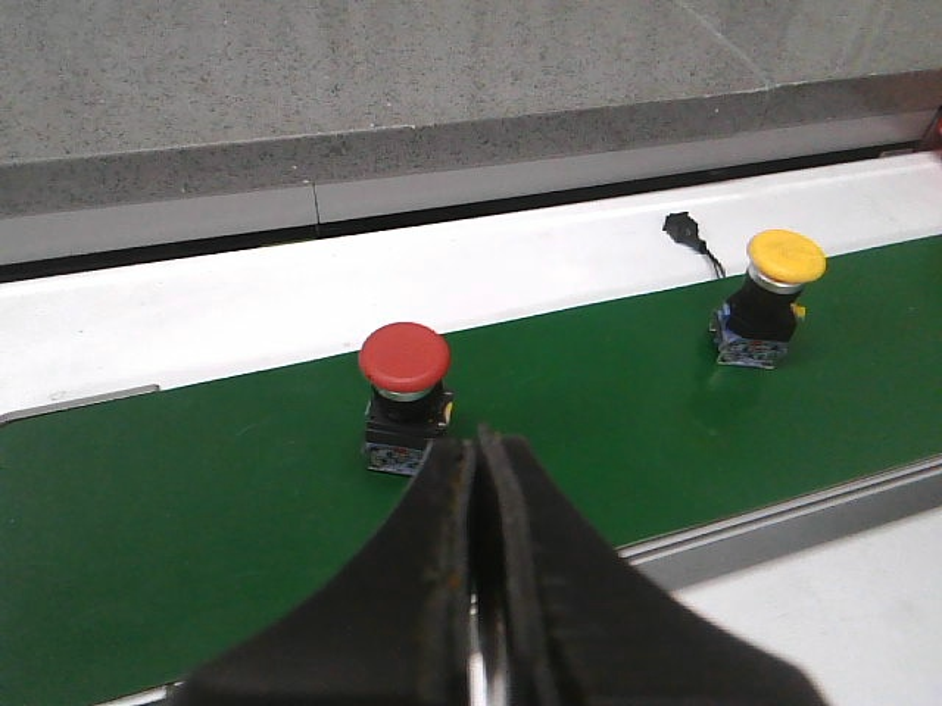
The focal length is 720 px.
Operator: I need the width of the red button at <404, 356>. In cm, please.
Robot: 3.8 cm.
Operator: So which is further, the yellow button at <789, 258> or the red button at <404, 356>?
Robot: The yellow button.
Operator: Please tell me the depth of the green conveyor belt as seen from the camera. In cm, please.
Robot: 32.7 cm.
